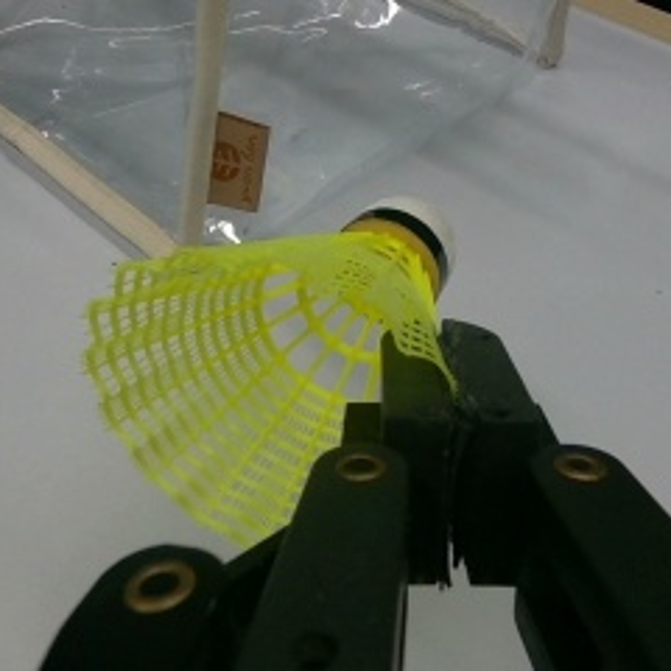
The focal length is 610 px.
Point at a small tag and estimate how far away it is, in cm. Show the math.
Location: (244, 135)
Opposite edges: (233, 206), (244, 120)
Size in pixels = sqrt((244 - 233)**2 + (206 - 120)**2) = 87 px
True size ~ 2.9 cm
Distance from the camera = focal length * true size / size in pixels = 610 * 2.9 / 87 = 20.3 cm
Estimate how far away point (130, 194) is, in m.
0.243
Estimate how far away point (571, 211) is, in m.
0.257
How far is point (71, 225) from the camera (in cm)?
23.1
